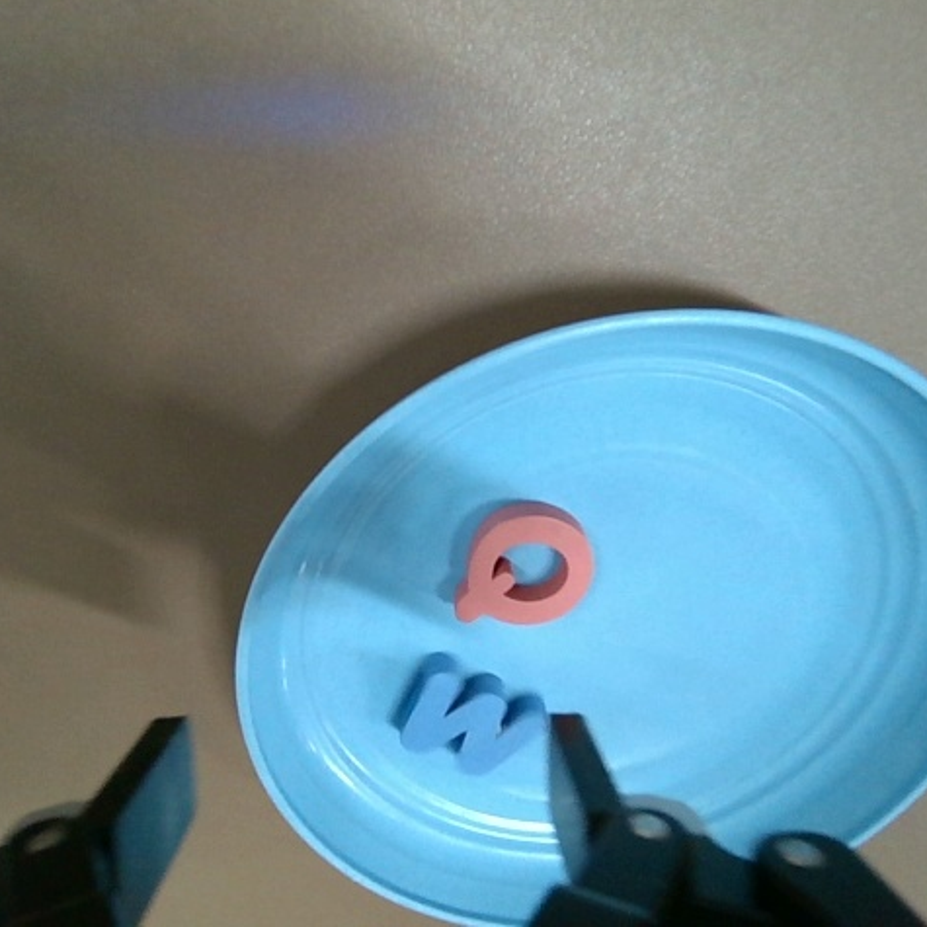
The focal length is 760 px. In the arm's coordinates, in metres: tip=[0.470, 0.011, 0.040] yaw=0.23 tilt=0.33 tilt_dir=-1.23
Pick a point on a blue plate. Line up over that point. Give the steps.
Blue plate: pixel (787, 644)
Where the gripper would land: (371, 629)
Error right in the image ≈ 0.114 m
Error up in the image ≈ -0.011 m
Image right, in the arm's axes = (cos(yaw), sin(yaw)) = (cos(0.23), sin(0.23)) = (0.974, 0.228)
Image up, in the arm's axes = (-sin(yaw), cos(yaw)) = (-0.228, 0.974)
Move = error right · image right + error up · image up = 0.114 · (0.974, 0.228) + (-0.011) · (-0.228, 0.974) = (0.114, 0.015) m
Goal = tip + move = (0.470, 0.011) + (0.114, 0.015) = (0.584, 0.026) m
Distance to move = √(0.114² + 0.015²) = 0.115 m
Lined up before moving (within 0.02 m)? 0.115 ≥ 0.02, so no
